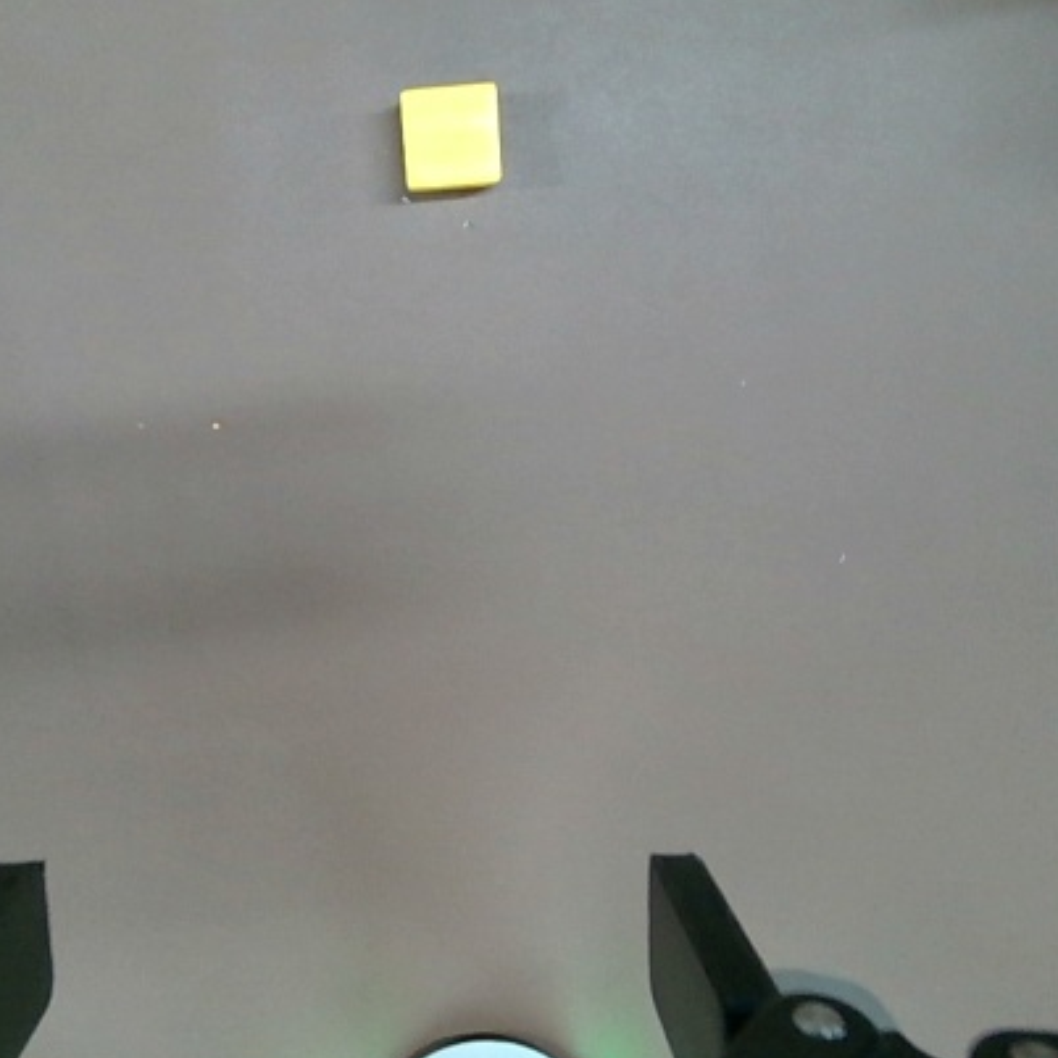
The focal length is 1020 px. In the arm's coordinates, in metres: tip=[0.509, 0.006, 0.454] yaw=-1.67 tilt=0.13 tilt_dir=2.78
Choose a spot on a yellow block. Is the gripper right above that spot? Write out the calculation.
Yellow block: pixel (448, 122)
Spot straight below the gripper: (415, 425)
Error right in the picture ≈ 0.020 m
Error up in the picture ≈ 0.167 m
Picture right, in the arm's axes = (cos(yaw), sin(yaw)) = (cos(-1.67), sin(-1.67)) = (-0.099, -0.995)
Picture up, in the arm's axes = (-sin(yaw), cos(yaw)) = (0.995, -0.099)
Move = error right * picture right + error up * picture up = 0.020 * (-0.099, -0.995) + 0.167 * (0.995, -0.099) = (0.164, -0.036) m
Goal = tip + move = (0.509, 0.006) + (0.164, -0.036) = (0.673, -0.030) m
Distance to move = sqrt(0.164^2 + (-0.036)^2) = 0.168 m
Lined up (within 0.02 m)? 0.168 >= 0.02, so no
